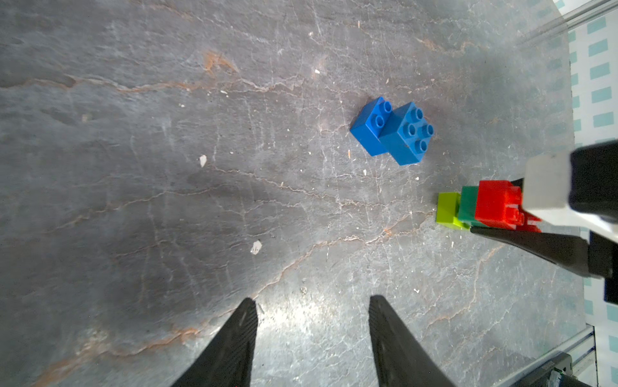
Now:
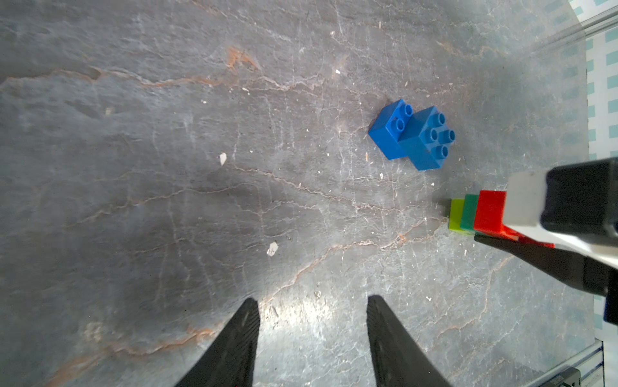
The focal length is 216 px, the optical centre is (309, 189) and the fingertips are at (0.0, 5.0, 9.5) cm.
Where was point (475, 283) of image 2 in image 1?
[463, 274]
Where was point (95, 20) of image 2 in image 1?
[68, 29]
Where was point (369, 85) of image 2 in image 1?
[349, 84]
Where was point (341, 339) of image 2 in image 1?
[328, 333]
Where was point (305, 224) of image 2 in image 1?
[288, 222]
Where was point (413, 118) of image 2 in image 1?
[393, 114]
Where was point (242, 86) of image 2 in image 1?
[220, 89]
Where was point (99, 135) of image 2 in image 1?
[76, 142]
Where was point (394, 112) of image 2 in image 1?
[374, 109]
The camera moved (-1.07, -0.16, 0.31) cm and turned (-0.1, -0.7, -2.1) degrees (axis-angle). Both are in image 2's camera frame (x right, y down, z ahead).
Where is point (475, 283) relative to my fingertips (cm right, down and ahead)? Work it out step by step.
In image 1: (463, 274)
Lens distortion: small
Without the rotation = (463, 274) rotated by (0.1, 0.7, 2.1) degrees = (464, 280)
Shift in x = 464 - 475 = -11 px
Pixels from centre = 464 - 309 = 155 px
Depth = (focal length × move right - pixels from centre × move ahead) / shift = (216 × (-1.07) - 155 × 0.31) / (-11) = (-231.12 - 48.05) / (-11) = -279.17 / (-11) = 25.4 cm
Right of the camera ≈ 19.5 cm
Down from the camera ≈ 10.4 cm
From the fingertips = (right, down, depth) - fingertips = (19.5, 10.4, 25.4) - (0.0, 5.0, 9.5) = (19.5, 5.4, 15.9) cm
Is that point where the fingertips would close? no
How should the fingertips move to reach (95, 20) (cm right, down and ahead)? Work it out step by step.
In image 1: (68, 29)
Lens distortion: small
Without the rotation = (68, 29) rotated by (0.1, 0.7, 2.1) degrees = (79, 22)
Shift in x = 79 - 95 = -16 px
Pixels from centre = 79 - 309 = -230 px
Depth = (focal length × move right - pixels from centre × move ahead) / shift = (216 × (-1.07) - (-230) × 0.31) / (-16) = (-231.12 - (-71.3)) / (-16) = -159.82 / (-16) = 10.0 cm
Right of the camera ≈ -10.0 cm
Down from the camera ≈ -7.3 cm
From the fingertips = (right, down, depth) - fingertips = (-10.0, -7.3, 10.0) - (0.0, 5.0, 9.5) = (-10.0, -12.3, 0.5) cm
Is that point where the fingertips would close? no
